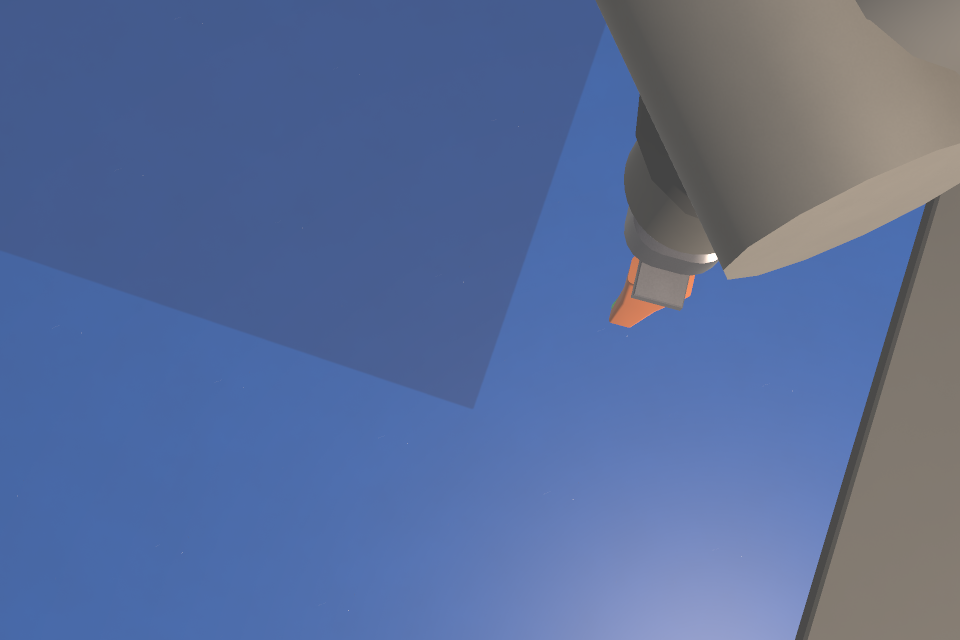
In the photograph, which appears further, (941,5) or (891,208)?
(891,208)

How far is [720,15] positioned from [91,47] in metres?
1.186

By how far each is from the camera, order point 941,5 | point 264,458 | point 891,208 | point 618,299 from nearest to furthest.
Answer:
point 941,5
point 891,208
point 618,299
point 264,458

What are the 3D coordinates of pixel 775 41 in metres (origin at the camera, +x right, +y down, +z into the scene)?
(0.091, -0.086, 0.562)

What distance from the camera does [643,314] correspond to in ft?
2.715

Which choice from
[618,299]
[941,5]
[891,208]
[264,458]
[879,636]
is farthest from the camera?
[264,458]

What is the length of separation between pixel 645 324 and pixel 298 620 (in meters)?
0.399

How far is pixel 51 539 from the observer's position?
157.3cm

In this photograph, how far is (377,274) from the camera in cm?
162.1

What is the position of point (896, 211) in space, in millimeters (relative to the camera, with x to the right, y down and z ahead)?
(145, -38, 633)

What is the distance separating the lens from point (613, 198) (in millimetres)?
1635

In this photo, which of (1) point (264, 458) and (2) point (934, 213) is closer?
(2) point (934, 213)

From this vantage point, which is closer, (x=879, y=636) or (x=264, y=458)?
(x=879, y=636)

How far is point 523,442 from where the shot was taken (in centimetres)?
159.0

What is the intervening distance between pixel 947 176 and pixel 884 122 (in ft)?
0.209

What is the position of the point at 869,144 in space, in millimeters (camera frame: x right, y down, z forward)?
(119, -53, 553)

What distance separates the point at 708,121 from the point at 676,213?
12.7 cm

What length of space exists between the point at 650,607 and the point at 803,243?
3.238ft

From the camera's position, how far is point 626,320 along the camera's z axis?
0.849m

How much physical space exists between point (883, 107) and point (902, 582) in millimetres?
451

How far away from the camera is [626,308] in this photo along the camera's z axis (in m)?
0.824

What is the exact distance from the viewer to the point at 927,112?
0.557 m

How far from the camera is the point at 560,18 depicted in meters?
1.670
